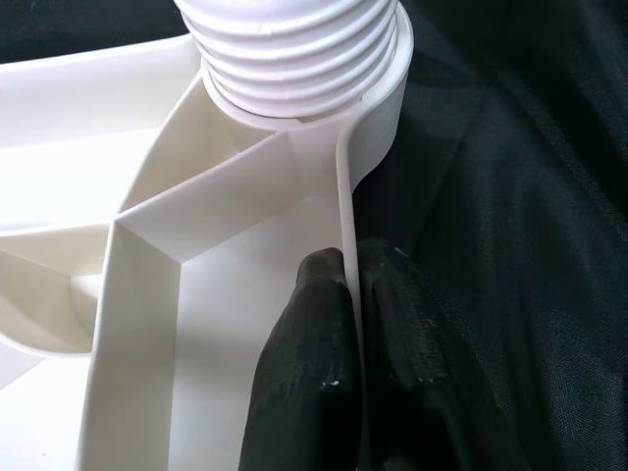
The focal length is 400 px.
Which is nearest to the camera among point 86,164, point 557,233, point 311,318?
point 311,318

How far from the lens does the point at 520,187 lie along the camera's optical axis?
5.23 inches

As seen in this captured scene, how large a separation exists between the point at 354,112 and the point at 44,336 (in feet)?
0.405

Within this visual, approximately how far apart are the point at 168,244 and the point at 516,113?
0.132m

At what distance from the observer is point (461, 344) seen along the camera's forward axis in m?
0.062

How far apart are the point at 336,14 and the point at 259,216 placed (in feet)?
0.243

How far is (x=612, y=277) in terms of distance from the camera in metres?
0.114

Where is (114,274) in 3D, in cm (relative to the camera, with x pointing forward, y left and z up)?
(11.5, 5.9, -1.2)

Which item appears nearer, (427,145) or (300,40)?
(300,40)

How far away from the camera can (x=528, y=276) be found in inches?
4.73

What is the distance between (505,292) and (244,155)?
8.8cm

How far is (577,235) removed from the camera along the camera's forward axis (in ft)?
0.400

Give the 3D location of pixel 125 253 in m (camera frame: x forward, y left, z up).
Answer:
(0.120, 0.058, -0.006)

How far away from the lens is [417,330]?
0.061 m

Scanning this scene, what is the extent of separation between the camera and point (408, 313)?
0.208 feet

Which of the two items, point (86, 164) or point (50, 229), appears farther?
point (86, 164)

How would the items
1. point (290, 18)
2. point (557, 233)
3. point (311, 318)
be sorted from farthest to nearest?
point (557, 233) → point (290, 18) → point (311, 318)

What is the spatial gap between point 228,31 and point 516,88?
0.365ft

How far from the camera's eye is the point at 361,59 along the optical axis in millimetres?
97

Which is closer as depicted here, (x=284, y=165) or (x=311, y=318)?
(x=311, y=318)

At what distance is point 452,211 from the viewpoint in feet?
0.439

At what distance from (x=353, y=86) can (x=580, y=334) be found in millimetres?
92

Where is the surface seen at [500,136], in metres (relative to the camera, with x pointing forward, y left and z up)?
(0.142, -0.066, 0.035)
